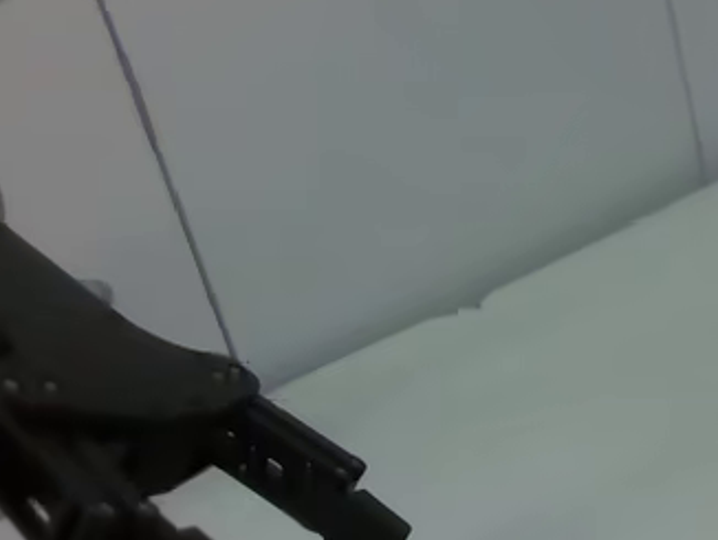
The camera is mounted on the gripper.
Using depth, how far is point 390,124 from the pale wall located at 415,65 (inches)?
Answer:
1.6
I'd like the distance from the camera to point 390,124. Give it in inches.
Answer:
34.4
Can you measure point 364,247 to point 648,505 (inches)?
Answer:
13.9
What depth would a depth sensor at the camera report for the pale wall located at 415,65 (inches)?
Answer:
34.5
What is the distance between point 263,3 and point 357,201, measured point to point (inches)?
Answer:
5.4
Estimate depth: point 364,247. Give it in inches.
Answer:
34.5
